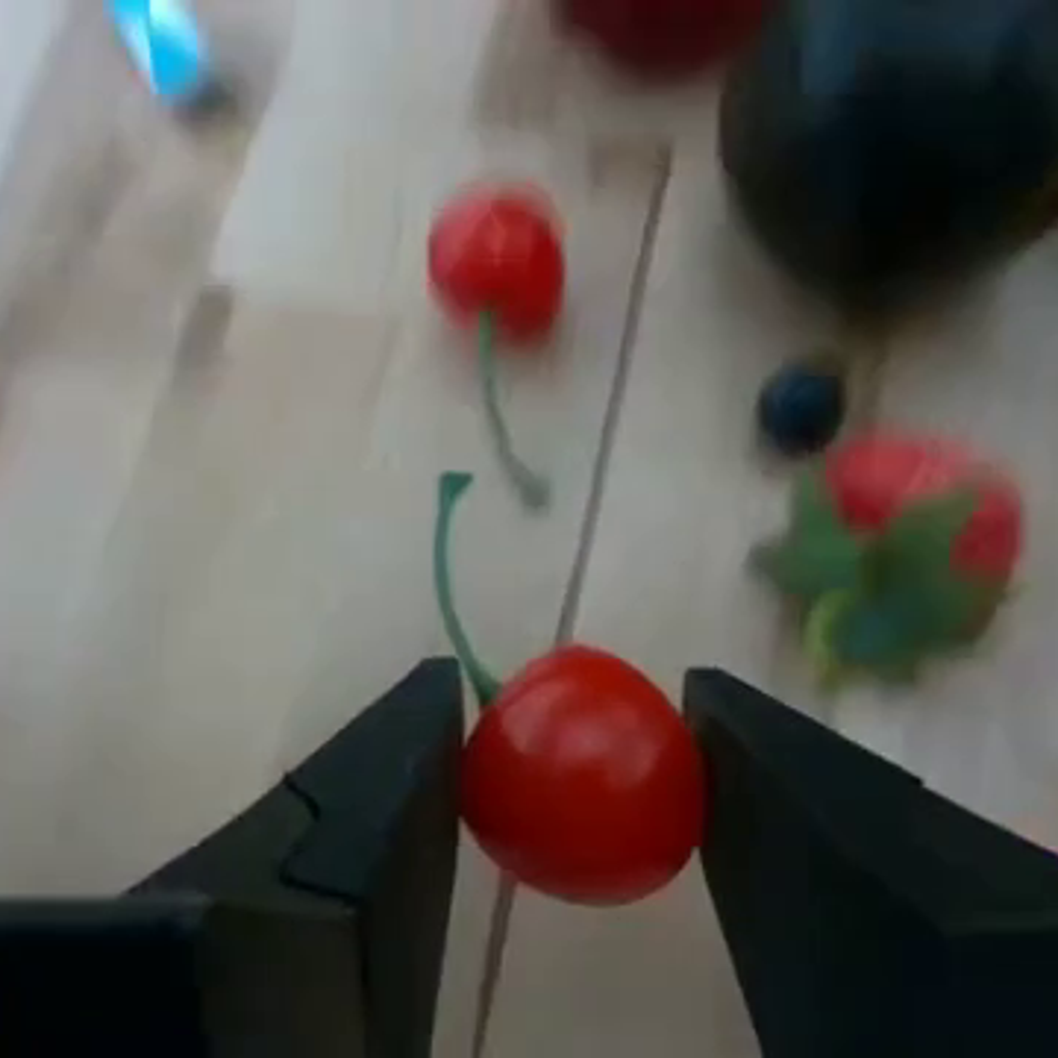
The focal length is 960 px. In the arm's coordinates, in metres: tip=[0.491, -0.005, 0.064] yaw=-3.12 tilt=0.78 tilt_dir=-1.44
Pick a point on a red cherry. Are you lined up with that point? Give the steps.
Red cherry: pixel (574, 780)
Spot straight below the gripper: (575, 704)
Gap right in the image ≈ 0.000 m
Gap up in the image ≈ -0.012 m
Image right, in the arm's axes = (cos(yaw), sin(yaw)) = (cos(-3.12), sin(-3.12)) = (-1.000, -0.022)
Image up, in the arm's axes = (-sin(yaw), cos(yaw)) = (0.022, -1.000)
Move = gap right * image right + gap up * image up = 0.000 * (-1.000, -0.022) + (-0.012) * (0.022, -1.000) = (0.000, 0.012) m
Target = tip + move = (0.491, -0.005) + (0.000, 0.012) = (0.491, 0.007) m
Distance to move = sqrt(0.000^2 + 0.012^2) = 0.012 m
Lined up (within 0.02 m)? 0.012 < 0.02, so yes
